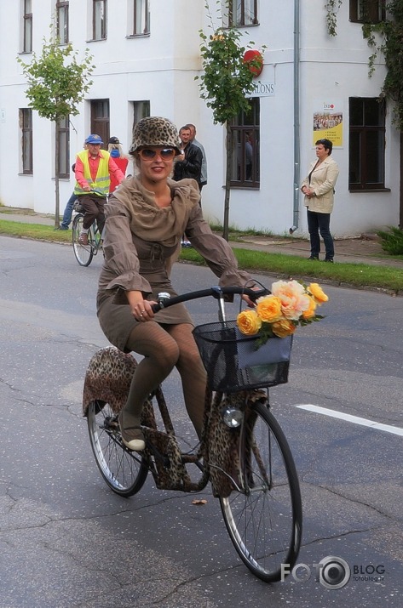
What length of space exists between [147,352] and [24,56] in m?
27.7

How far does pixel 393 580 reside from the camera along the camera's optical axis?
15.5 ft

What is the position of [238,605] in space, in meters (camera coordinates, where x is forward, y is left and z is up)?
(4.50, -0.15, -1.20)

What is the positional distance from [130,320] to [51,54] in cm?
1908

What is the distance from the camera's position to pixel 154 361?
17.1 ft

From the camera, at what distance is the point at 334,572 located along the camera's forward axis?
189 inches

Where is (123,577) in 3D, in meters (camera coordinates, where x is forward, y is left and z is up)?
(4.82, 0.33, -1.17)

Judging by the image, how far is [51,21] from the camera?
29672 millimetres

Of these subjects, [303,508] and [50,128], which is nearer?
[303,508]

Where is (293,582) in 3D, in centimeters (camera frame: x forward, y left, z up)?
(471, -38, -116)

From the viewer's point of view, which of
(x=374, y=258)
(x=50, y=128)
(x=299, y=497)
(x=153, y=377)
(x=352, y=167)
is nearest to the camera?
(x=299, y=497)

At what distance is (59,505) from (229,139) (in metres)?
14.4

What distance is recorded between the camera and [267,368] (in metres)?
4.56

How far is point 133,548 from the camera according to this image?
5.18 m

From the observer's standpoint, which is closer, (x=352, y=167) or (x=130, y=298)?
(x=130, y=298)

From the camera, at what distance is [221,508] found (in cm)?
520

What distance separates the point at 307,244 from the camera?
69.6 feet

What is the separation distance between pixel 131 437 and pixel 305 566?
1114 mm

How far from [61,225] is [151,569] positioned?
19376 mm

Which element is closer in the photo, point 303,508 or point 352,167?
point 303,508

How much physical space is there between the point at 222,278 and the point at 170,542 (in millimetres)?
1248

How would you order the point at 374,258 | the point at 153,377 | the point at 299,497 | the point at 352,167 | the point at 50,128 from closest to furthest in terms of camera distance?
the point at 299,497 → the point at 153,377 → the point at 374,258 → the point at 352,167 → the point at 50,128

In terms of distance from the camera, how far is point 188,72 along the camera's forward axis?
25.2 meters
